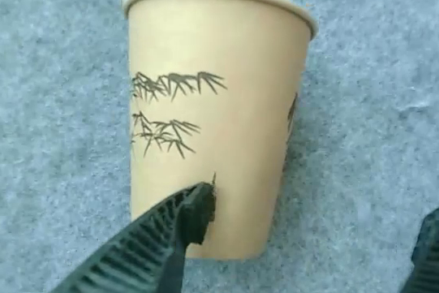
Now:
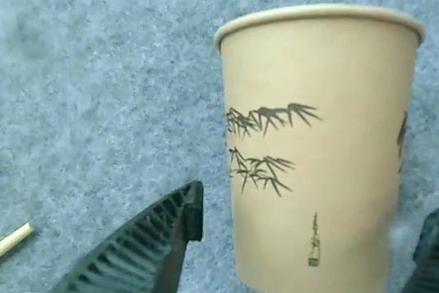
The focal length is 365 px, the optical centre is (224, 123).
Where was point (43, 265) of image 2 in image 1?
out of view
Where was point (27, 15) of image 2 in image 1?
out of view
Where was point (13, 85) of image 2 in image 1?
out of view
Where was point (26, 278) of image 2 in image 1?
out of view
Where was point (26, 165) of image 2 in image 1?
out of view
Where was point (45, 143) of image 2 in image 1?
out of view
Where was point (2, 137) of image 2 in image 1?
out of view
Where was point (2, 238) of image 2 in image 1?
out of view
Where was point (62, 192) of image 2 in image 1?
out of view
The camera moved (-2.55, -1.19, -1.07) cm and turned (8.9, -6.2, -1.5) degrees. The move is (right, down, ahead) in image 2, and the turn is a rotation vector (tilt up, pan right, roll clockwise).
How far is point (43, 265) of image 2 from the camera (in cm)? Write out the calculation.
In image 1: out of view, so can't triangulate
Depth by eye ≈ 16.3 cm
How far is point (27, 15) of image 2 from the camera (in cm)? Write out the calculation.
In image 1: out of view, so can't triangulate
Depth by eye ≈ 18.3 cm
